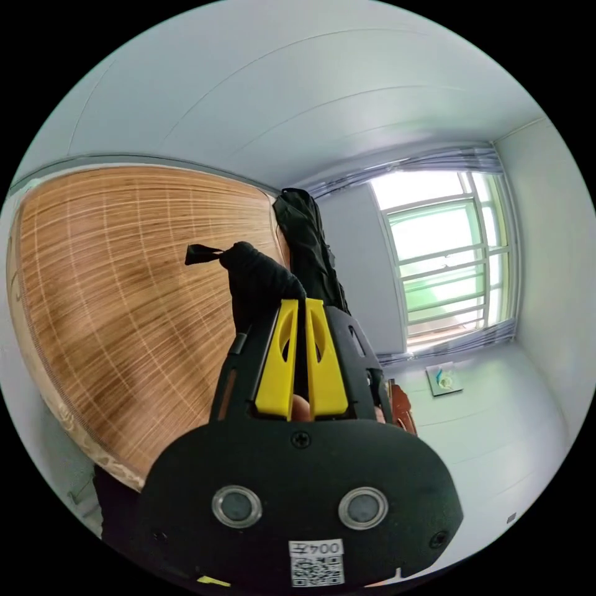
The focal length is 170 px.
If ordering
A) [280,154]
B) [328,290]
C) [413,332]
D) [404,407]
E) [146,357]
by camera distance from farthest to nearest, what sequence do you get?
[413,332], [404,407], [280,154], [328,290], [146,357]

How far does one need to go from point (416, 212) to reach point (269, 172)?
7.190 ft

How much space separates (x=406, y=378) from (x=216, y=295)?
3.462 metres

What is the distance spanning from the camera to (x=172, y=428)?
0.240 m

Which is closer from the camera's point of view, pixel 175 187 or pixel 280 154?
pixel 175 187

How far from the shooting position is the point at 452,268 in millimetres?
2155

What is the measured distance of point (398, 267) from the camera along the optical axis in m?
2.403

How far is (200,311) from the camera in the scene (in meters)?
0.408

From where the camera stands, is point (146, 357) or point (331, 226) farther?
point (331, 226)

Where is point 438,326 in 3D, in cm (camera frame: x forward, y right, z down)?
(264.1, 259.9, 42.2)

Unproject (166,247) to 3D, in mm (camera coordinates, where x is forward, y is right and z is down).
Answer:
(329, -315, -132)

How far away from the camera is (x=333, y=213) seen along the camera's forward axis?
2389mm

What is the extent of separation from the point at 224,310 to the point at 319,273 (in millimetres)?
611

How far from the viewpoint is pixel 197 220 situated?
1.355 feet

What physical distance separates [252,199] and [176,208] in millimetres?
382

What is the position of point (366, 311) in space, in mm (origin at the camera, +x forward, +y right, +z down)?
(2757, 1107, 128)

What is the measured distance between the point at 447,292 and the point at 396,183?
1954 millimetres

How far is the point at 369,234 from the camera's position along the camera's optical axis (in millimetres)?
2338

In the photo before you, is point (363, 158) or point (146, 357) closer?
point (146, 357)

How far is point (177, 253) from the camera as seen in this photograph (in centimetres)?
35.8

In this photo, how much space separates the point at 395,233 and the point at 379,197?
607mm

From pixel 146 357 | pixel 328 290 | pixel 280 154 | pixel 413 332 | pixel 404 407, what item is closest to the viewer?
pixel 146 357

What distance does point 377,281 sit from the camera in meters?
2.537
